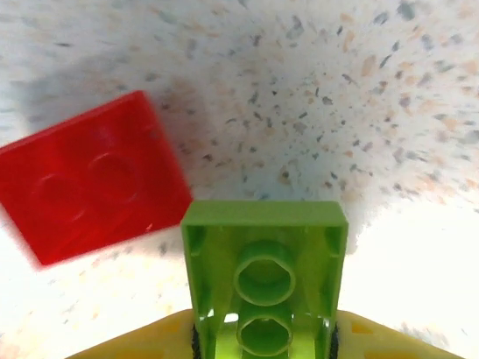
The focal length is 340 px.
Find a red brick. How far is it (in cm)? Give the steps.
Position in the image: (87, 175)
Edges: (10, 218), (173, 150)
Size in the image = √((173 - 10)² + (218 - 150)²) = 177 px
Actual size ≈ 4.6 cm
Depth = focal length × actual size / size in the image = 340 × 4.6 / 177 = 8.8 cm
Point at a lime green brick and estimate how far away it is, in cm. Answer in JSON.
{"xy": [265, 249], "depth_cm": 7.1}
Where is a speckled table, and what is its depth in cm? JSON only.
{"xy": [401, 127], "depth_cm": 9.3}
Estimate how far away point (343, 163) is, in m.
0.098
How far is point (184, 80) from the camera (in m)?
0.092
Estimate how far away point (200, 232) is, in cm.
7.2
